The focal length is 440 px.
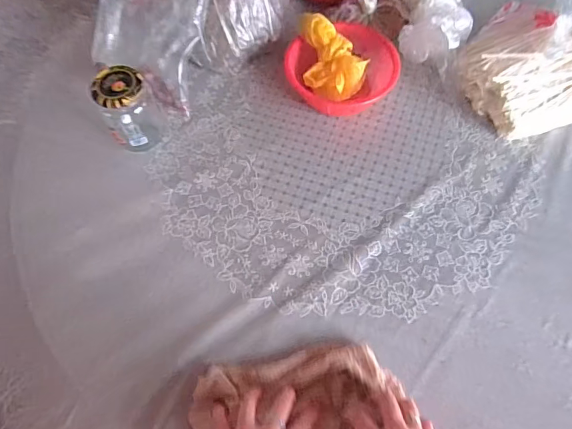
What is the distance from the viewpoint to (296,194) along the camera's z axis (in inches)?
26.34

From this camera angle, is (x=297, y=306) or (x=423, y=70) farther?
(x=423, y=70)

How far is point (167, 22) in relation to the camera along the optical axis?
699 millimetres

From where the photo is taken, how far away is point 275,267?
24.17 inches

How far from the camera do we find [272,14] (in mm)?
733

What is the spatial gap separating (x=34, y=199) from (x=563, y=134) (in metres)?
0.831

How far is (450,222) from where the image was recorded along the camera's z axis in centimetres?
64.0

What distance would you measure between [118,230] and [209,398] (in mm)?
280

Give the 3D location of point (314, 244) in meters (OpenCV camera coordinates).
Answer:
(0.040, 0.042, 0.629)

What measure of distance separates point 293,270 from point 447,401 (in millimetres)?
250

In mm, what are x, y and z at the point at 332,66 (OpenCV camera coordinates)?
(73, -233, 704)

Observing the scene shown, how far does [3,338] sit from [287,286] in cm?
39.5

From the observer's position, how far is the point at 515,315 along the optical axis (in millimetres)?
583

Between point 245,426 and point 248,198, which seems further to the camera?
point 248,198

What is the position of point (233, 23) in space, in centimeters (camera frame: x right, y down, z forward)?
(-8.4, -30.3, 71.3)

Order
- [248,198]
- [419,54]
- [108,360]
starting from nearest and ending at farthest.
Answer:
[108,360] → [248,198] → [419,54]

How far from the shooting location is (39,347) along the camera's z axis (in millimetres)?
592

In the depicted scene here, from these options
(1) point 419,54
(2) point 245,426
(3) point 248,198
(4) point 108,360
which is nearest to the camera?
(2) point 245,426

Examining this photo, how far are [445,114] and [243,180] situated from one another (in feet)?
1.144

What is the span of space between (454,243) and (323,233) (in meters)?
0.186

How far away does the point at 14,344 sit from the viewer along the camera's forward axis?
23.49 inches

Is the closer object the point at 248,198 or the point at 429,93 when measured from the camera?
the point at 248,198

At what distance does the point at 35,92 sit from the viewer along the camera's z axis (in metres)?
0.786
